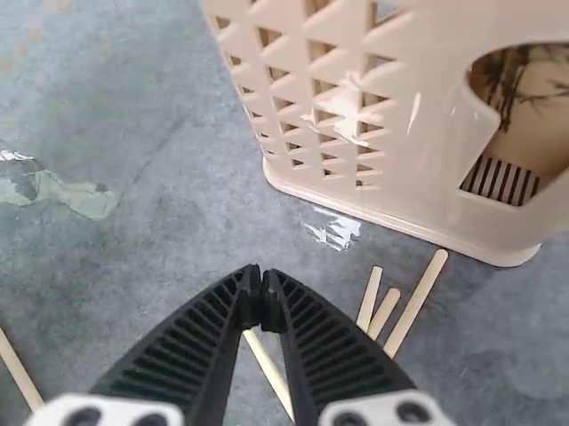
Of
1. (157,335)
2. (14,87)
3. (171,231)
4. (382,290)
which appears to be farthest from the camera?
(14,87)

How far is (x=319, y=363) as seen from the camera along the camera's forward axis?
0.090 m

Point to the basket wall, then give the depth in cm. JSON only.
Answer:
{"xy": [400, 116], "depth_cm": 12.3}

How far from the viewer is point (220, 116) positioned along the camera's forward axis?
0.251 meters

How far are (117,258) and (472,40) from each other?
0.203 m

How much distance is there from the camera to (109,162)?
24.8 centimetres

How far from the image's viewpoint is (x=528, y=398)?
0.575 ft

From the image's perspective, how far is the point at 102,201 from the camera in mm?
239

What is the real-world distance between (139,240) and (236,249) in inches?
2.23

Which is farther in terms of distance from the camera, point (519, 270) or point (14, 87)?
point (14, 87)

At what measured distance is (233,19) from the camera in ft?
0.363

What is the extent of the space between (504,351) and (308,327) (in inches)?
5.00

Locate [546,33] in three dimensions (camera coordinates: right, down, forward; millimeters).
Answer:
(49, -35, 77)

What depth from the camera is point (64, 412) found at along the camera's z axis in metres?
0.069

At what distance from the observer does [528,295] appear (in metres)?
0.191

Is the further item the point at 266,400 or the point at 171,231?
the point at 171,231

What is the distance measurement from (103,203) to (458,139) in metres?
0.200

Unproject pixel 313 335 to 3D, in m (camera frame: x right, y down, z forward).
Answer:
(0.005, 0.030, 0.100)
